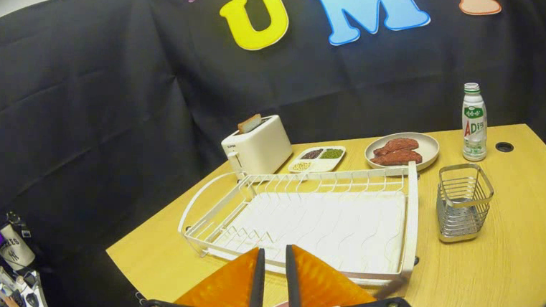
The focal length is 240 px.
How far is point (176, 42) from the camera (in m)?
0.98
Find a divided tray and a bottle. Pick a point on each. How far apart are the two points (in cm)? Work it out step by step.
Divided tray: pixel (317, 158), depth: about 69.6 cm
Bottle: pixel (474, 122), depth: about 36.4 cm
Gap in the image plane: about 31.4 cm
Depth gap = 69.6 - 36.4 = 33.2 cm
Total distance = sqrt(gap in the image plane^2 + depth gap^2) = sqrt(31.4^2 + 33.2^2) = 45.7 cm
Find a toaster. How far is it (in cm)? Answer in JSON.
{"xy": [256, 145], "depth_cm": 66.1}
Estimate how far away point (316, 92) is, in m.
0.80
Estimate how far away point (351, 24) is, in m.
0.63
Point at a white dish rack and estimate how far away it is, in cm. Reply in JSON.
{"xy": [312, 222], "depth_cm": 42.5}
